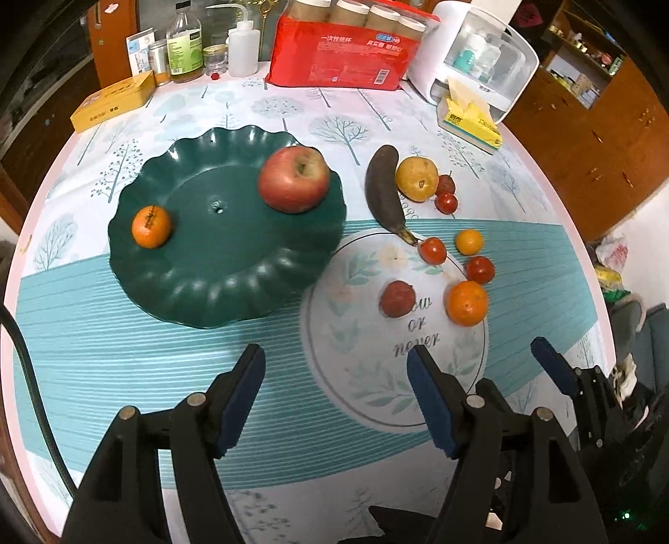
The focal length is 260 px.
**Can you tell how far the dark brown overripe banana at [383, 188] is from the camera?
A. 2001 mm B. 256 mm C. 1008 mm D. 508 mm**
B. 256 mm

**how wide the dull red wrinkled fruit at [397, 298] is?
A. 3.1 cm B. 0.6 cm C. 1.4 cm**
A. 3.1 cm

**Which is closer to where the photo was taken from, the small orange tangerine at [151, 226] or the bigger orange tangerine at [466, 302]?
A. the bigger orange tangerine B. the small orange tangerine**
B. the small orange tangerine

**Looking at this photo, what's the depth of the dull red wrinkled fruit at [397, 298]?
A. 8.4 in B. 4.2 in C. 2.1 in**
A. 8.4 in

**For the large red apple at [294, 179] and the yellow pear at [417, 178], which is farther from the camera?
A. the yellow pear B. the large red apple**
A. the yellow pear

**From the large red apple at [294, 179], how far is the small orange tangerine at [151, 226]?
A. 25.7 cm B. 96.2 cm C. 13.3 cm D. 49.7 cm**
C. 13.3 cm

